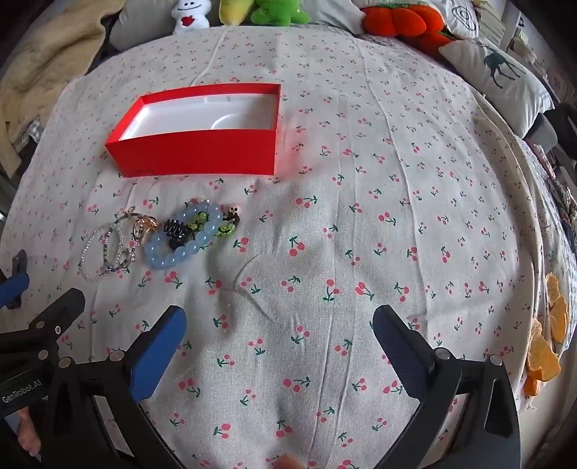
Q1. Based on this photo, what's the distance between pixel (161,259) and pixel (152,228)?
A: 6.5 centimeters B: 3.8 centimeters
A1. B

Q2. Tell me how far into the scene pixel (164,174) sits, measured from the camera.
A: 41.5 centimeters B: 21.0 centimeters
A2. B

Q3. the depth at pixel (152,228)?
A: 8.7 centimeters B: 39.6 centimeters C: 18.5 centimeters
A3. C

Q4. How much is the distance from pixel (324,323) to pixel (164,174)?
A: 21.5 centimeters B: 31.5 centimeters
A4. A

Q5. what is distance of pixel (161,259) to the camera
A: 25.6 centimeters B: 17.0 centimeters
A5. B

